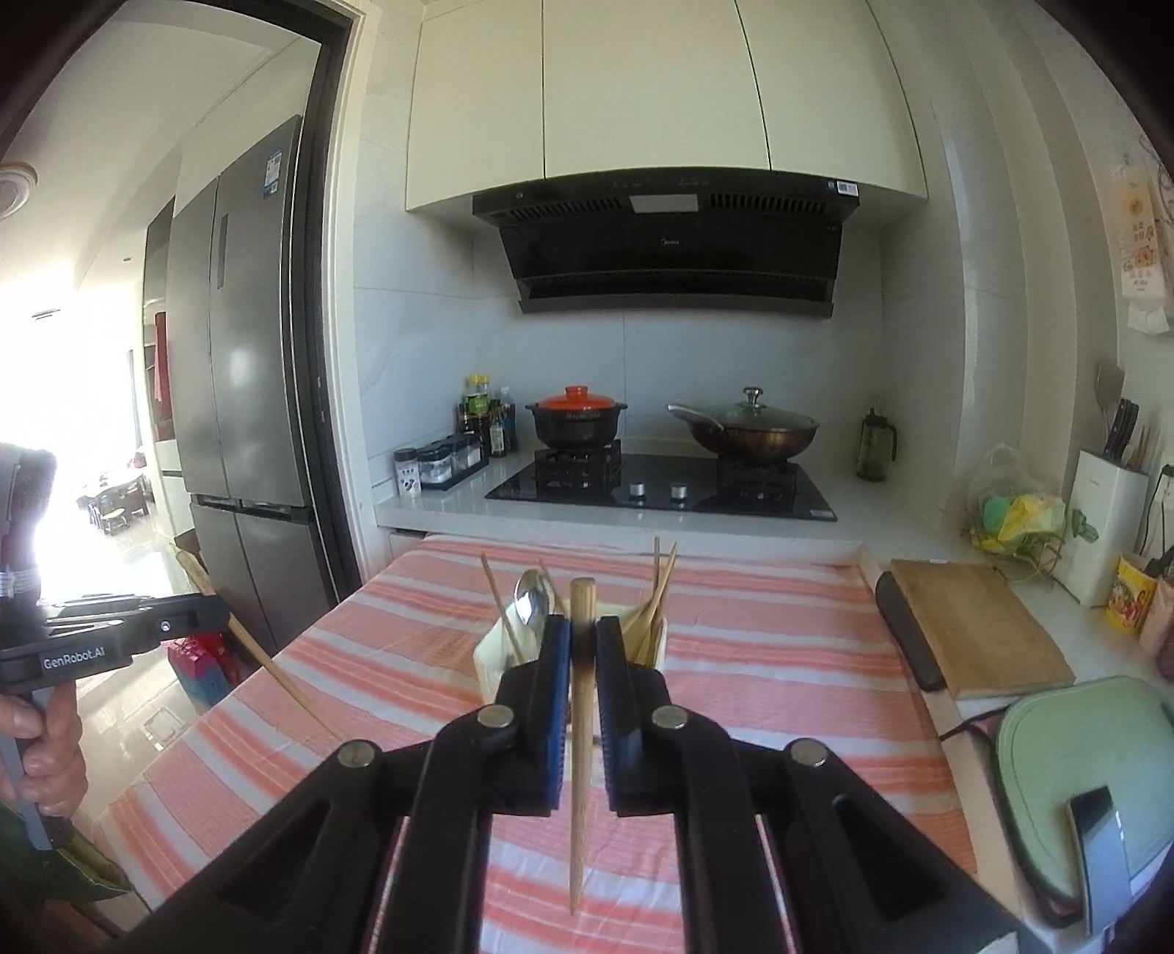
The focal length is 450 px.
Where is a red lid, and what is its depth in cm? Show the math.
Position in the image: (577, 398)
Opposite edges: (547, 398), (610, 398)
Size in the image = 610 - 547 = 63 px
Real size ≈ 15.4 cm
Distance = focal length × real size / size in the image = 450 × 15.4 / 63 = 110.0 cm
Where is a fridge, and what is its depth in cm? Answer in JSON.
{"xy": [242, 439], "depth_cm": 99.1}
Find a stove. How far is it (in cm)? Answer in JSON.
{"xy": [588, 478], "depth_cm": 106.4}
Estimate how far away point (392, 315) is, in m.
0.955
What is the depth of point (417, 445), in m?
1.128
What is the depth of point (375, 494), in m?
0.973
